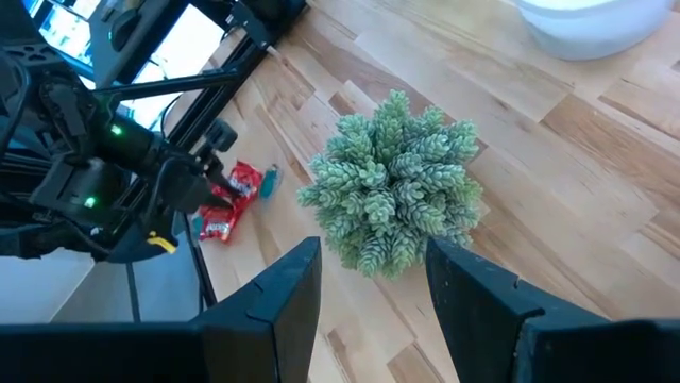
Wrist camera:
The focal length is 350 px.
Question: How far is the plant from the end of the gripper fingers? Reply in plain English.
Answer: The gap between the jaw tips and the plant is about 15 cm.

